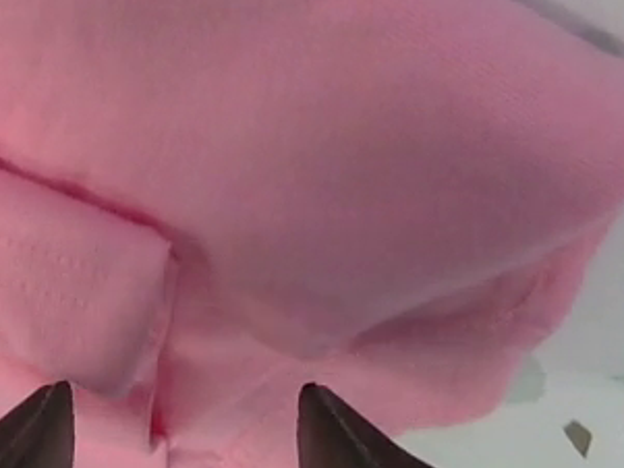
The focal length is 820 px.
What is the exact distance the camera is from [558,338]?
0.160m

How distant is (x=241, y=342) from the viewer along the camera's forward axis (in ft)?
0.513

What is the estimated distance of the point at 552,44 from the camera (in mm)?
113

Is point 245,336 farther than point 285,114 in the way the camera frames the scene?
Yes

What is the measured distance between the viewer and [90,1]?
119 mm

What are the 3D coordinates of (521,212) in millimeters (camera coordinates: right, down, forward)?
(28, -3, 118)

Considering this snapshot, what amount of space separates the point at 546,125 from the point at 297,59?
0.111ft

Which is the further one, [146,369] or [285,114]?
[146,369]

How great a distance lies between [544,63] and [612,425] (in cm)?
9.1

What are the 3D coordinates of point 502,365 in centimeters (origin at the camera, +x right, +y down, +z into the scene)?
(3.5, 2.5, 15.6)

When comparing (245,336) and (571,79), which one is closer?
(571,79)

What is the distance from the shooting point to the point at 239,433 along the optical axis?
0.183m

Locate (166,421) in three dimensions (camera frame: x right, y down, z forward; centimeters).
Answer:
(-3.2, 4.2, 17.7)

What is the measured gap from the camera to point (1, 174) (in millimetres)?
136

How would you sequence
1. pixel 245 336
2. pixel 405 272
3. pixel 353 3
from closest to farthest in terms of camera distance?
1. pixel 353 3
2. pixel 405 272
3. pixel 245 336

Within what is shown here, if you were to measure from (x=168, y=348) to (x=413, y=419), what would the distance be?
0.053m

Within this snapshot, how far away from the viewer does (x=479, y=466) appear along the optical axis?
183 millimetres

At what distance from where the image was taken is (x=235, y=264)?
5.42 inches

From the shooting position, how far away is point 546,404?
0.558 feet

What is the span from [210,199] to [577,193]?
2.12 inches

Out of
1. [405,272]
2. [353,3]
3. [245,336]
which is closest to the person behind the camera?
[353,3]

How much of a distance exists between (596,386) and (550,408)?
10 millimetres

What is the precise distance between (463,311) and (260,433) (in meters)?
0.061
